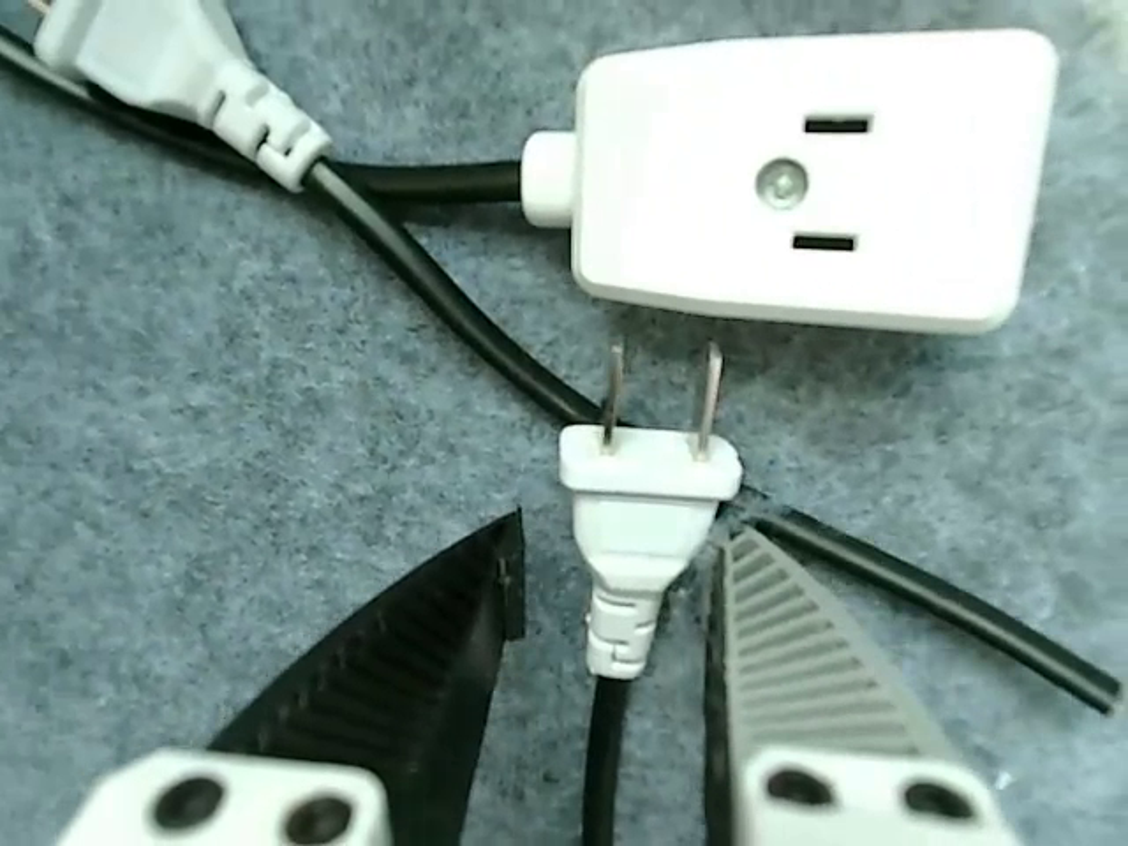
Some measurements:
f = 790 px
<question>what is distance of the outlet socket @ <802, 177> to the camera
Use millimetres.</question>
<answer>Roughly 106 millimetres</answer>
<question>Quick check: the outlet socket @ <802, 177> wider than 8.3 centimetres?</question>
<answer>No</answer>
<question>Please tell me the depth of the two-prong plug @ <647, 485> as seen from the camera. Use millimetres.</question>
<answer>Roughly 124 millimetres</answer>
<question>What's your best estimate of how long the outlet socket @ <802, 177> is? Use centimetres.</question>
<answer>Roughly 7 centimetres</answer>
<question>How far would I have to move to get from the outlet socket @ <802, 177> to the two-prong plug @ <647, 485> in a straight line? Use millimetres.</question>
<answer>Roughly 50 millimetres</answer>
